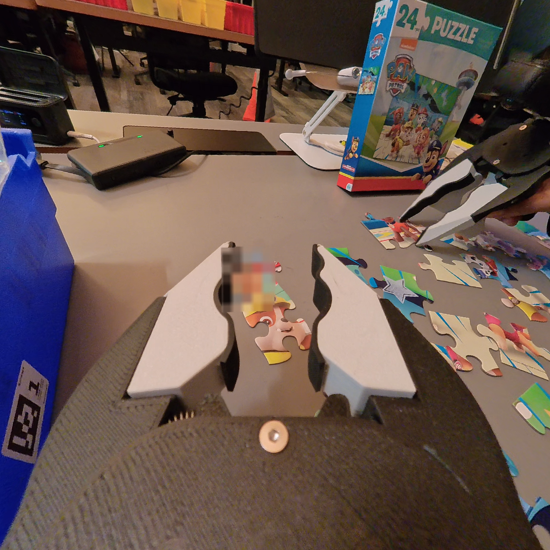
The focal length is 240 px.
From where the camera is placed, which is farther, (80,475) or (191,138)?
(191,138)

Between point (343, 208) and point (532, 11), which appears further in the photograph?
point (532, 11)

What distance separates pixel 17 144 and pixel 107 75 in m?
4.015

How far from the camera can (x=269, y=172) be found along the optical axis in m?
0.392

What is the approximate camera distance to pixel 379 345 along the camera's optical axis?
7.5 cm

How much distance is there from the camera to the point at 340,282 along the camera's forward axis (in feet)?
0.335

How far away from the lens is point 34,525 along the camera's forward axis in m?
0.043

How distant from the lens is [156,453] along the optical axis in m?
0.049

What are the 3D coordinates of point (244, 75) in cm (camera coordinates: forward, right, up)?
(429.2, -53.7, 358.3)

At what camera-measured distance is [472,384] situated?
0.197 meters

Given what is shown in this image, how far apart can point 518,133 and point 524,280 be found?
0.176 m

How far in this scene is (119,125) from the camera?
0.419 metres

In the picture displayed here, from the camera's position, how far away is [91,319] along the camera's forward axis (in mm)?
183

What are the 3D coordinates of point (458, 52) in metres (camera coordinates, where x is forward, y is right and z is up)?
(0.309, 0.241, 0.291)

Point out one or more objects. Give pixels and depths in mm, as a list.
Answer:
- black power bank [126,160]: 297 mm
- upright puzzle box [421,100]: 330 mm
- blue bin [23,263]: 127 mm
- grey counter [208,219]: 286 mm

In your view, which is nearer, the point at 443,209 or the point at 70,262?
the point at 70,262

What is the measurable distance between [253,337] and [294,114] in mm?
3670

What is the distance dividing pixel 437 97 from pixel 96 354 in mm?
495
